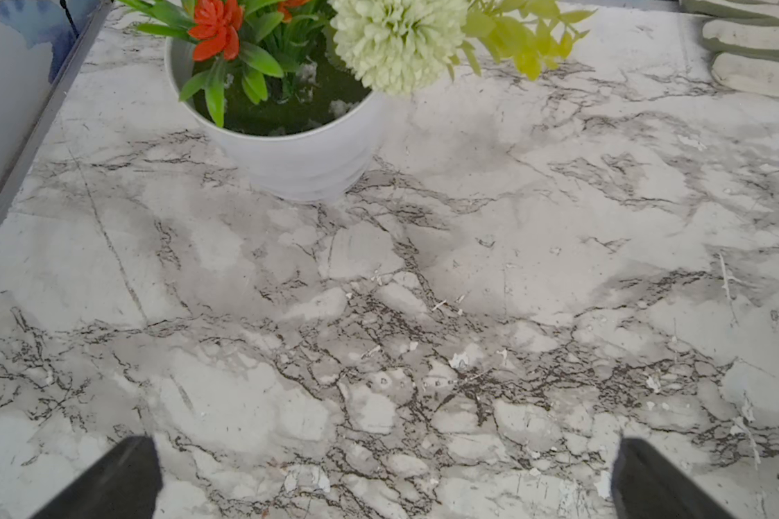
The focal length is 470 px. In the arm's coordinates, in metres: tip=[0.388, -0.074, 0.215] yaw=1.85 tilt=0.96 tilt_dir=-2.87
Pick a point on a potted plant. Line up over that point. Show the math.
Potted plant: at (299, 32)
Spot straight below the gripper: (374, 459)
Error right in the picture ≈ -0.038 m
Error up in the picture ≈ 0.176 m
Picture right, in the arm's axes = (cos(yaw), sin(yaw)) = (cos(1.85), sin(1.85)) = (-0.276, 0.961)
Picture up, in the arm's axes = (-sin(yaw), cos(yaw)) = (-0.961, -0.276)
Move = error right * picture right + error up * picture up = -0.038 * (-0.276, 0.961) + 0.176 * (-0.961, -0.276) = (-0.159, -0.085) m
Goal = tip + move = (0.388, -0.074) + (-0.159, -0.085) = (0.229, -0.159) m
Length of the move = sqrt((-0.159)^2 + (-0.085)^2) = 0.180 m
Lined up to begin with (within 0.02 m)? 0.180 >= 0.02, so no
